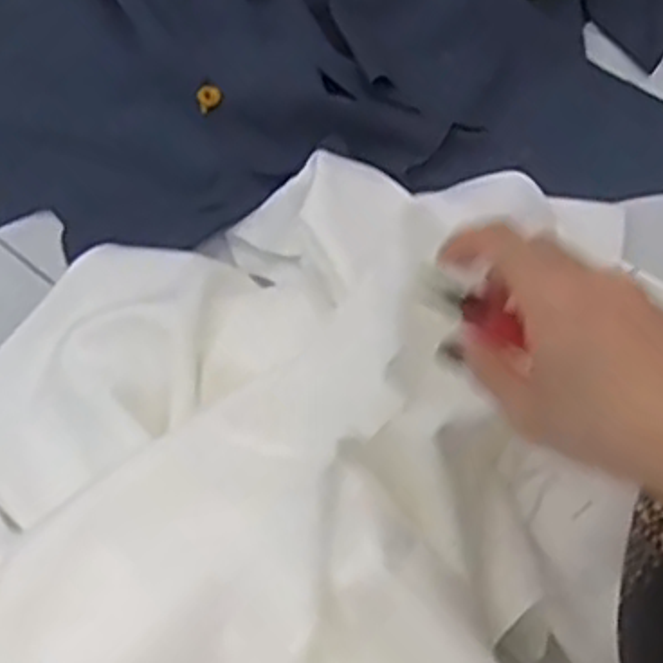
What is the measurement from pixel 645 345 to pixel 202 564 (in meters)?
0.227

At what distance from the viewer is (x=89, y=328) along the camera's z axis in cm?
56.1

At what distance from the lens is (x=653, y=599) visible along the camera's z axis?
1.390 feet

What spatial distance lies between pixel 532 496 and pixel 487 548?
3.3cm

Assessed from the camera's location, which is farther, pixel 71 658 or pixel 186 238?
pixel 186 238

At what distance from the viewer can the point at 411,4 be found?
690 millimetres

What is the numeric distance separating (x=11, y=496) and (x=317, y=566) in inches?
7.09

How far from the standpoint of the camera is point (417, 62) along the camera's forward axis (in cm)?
67.7

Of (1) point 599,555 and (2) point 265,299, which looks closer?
(1) point 599,555

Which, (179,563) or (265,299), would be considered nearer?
(179,563)

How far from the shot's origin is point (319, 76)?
657mm

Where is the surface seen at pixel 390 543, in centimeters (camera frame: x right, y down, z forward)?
(2.7, 9.7, 46.6)

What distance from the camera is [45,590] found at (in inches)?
18.77

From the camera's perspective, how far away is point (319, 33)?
2.167ft

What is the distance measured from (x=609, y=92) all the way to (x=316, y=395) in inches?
13.48

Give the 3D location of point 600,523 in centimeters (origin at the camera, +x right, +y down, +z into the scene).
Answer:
(12.9, 9.2, 48.2)

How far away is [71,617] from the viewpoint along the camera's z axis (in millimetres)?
466

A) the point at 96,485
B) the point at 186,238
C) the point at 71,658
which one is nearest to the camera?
the point at 71,658

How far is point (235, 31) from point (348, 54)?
0.083 metres

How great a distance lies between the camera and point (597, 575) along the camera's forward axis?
1.580ft

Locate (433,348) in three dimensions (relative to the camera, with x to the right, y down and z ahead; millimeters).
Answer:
(45, 7, 442)

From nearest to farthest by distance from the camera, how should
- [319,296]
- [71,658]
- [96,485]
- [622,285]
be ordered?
[622,285] → [71,658] → [96,485] → [319,296]

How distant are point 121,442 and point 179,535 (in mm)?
75
